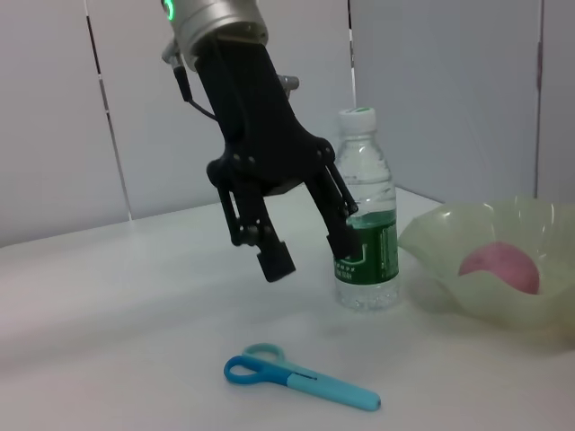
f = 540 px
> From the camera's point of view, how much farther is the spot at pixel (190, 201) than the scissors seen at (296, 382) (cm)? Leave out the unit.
49.1
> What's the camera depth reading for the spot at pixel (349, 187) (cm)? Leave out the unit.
45.5
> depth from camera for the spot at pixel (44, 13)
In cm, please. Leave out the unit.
73.1
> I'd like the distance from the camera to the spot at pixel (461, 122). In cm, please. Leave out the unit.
69.1
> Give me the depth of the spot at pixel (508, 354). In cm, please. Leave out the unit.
40.6
